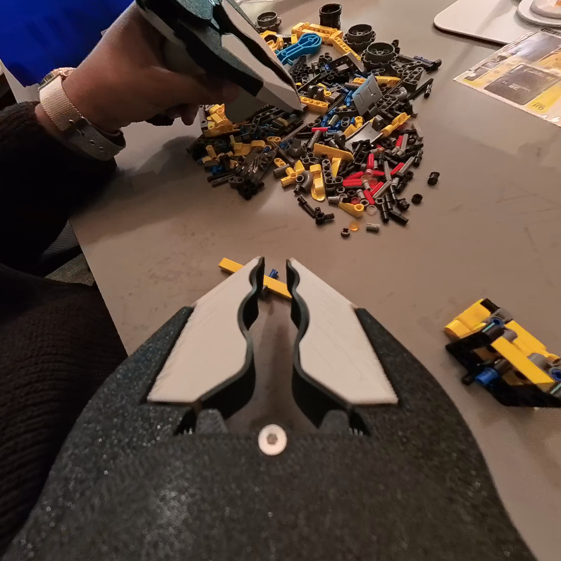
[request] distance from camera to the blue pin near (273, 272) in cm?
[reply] 18.4cm
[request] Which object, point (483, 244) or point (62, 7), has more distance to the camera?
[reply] Point (62, 7)
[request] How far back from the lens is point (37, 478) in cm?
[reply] 11.8cm
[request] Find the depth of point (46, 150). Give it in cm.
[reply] 21.2cm
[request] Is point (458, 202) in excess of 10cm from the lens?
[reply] Yes
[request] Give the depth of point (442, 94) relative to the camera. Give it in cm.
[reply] 25.9cm
